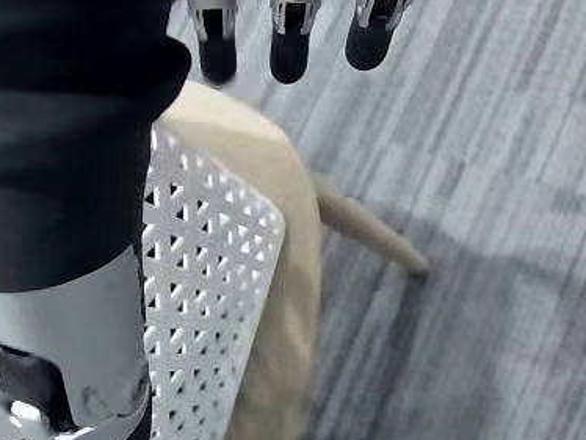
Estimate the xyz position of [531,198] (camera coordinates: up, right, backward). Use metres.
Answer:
(0.028, 0.285, -0.601)

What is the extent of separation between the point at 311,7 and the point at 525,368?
0.532m

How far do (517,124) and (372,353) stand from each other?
344mm

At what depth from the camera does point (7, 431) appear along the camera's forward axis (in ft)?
0.406

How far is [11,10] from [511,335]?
2.022ft

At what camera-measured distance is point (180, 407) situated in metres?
0.202

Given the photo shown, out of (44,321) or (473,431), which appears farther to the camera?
(473,431)

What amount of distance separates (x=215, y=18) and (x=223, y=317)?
132 mm

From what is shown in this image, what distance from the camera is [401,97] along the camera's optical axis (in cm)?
68.6

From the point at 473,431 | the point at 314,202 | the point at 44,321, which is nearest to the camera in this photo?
the point at 44,321

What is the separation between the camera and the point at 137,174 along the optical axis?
62mm

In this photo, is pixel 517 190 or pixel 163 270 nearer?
pixel 163 270

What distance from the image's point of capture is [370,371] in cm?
61.5

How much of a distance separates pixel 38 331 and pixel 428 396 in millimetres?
587

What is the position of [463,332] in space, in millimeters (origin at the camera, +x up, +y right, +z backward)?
(-131, 198, -591)

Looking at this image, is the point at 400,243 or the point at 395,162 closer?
the point at 400,243

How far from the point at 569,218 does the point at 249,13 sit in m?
0.584

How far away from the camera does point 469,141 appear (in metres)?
0.643

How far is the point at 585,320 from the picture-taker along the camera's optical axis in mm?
554

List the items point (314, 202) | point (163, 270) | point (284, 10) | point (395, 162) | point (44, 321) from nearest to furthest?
point (44, 321)
point (284, 10)
point (163, 270)
point (314, 202)
point (395, 162)

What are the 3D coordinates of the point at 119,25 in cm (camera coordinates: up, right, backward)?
(1.9, -1.7, -4.4)

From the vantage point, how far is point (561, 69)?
0.623m

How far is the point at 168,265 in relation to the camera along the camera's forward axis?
0.600 ft
